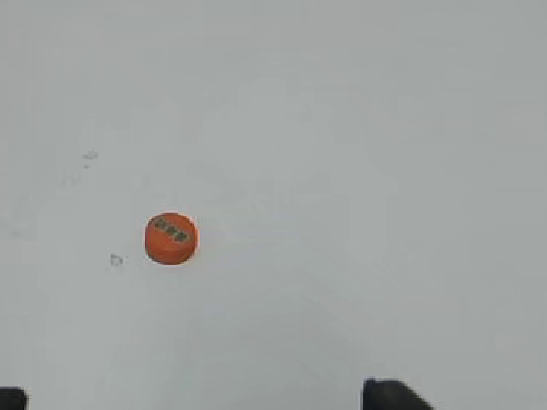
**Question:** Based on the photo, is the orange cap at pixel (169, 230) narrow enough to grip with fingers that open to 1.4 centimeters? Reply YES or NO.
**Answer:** NO.

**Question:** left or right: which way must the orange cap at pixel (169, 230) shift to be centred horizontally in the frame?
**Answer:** Right.

